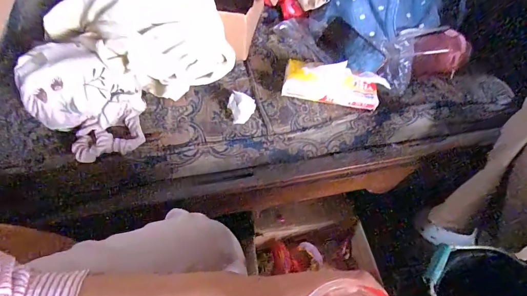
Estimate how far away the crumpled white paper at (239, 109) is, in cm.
55.7
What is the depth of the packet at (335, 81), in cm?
59.2
